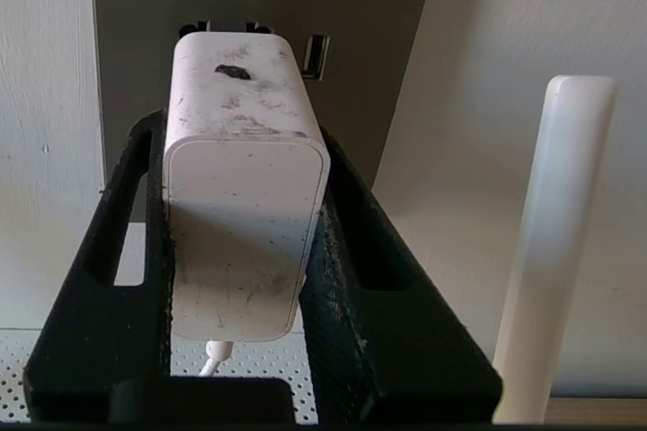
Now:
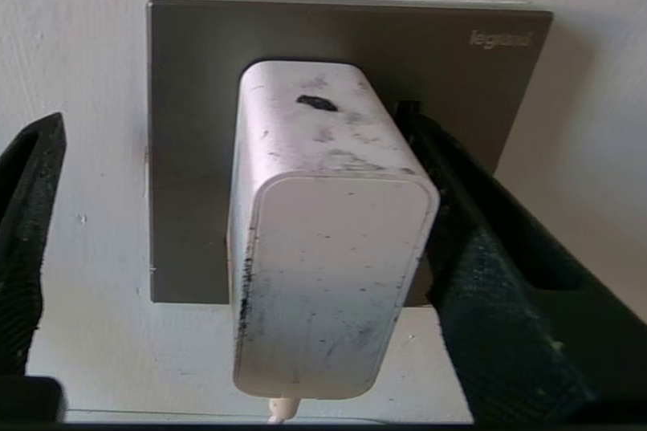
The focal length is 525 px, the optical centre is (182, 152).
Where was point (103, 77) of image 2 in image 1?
[57, 18]
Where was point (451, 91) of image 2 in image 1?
[354, 27]
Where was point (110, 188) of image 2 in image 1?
[68, 119]
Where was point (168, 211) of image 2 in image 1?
[118, 137]
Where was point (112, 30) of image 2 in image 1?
out of view
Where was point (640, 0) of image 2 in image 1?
out of view
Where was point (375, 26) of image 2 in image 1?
out of view
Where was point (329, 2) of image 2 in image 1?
out of view
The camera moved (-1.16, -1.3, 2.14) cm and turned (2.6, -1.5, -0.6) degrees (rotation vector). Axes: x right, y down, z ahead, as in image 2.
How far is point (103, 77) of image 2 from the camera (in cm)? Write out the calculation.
Same point in image 1: (57, 18)
Lens distortion: small
With the camera's turn undone = (57, 18) rotated by (-2.6, 1.5, 0.6) degrees = (74, 43)
Disparity in y = 43 − 77 = -34 px
Pixels from centre = 43 − 152 = -109 px
Depth = (focal length × move down − pixels from centre × move ahead) ÷ disparity = (525 × (-1.3) − (-109) × 2.14) ÷ (-34) = (-682.5 − (-233.26)) ÷ (-34) = -449.24 ÷ (-34) = 13.2 cm
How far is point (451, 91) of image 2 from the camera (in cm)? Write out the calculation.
Same point in image 1: (354, 27)
Lens distortion: small
With the camera's turn undone = (354, 27) rotated by (-2.6, 1.5, 0.6) degrees = (369, 53)
Disparity in x = 369 − 451 = -82 px
Pixels from centre = 369 − 182 = 187 px
Depth = (focal length × move right − pixels from centre × move ahead) ÷ disparity = (525 × (-1.16) − 187 × 2.14) ÷ (-82) = (-609 − 400.18) ÷ (-82) = -1009.18 ÷ (-82) = 12.3 cm
